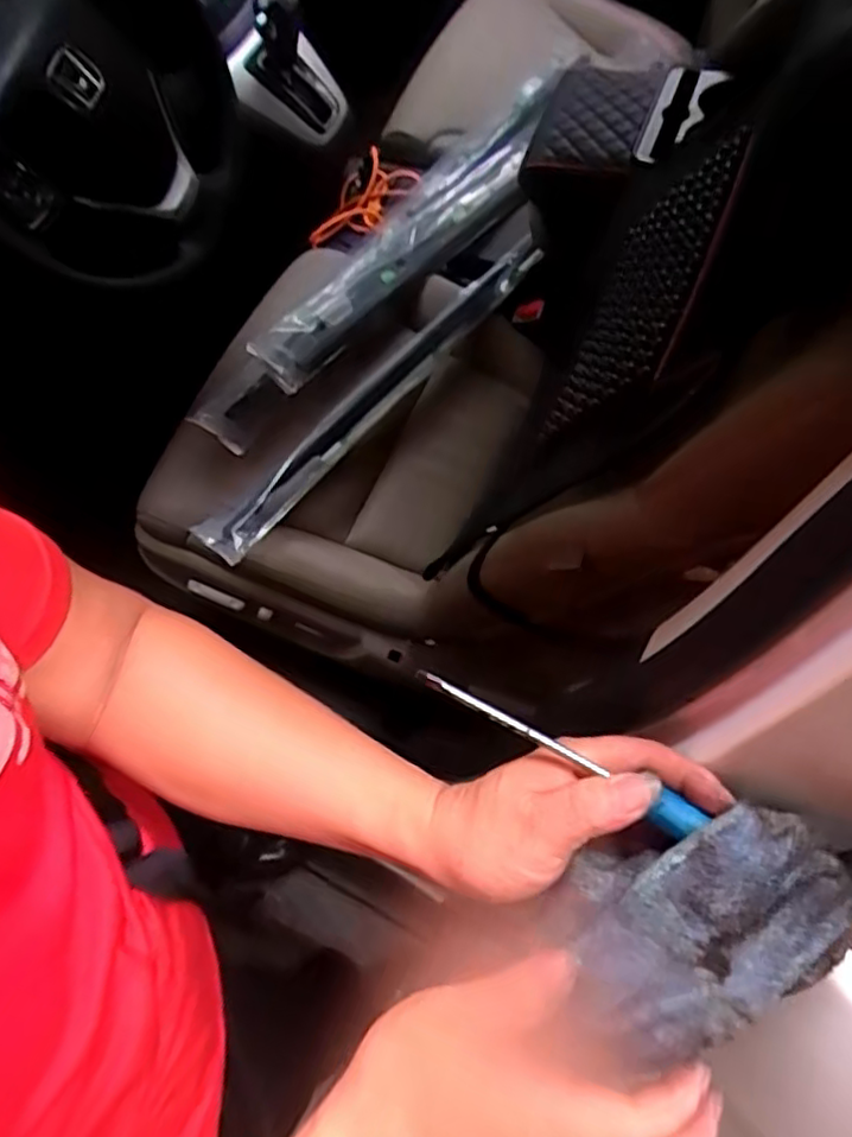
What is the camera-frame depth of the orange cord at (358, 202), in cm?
107.8
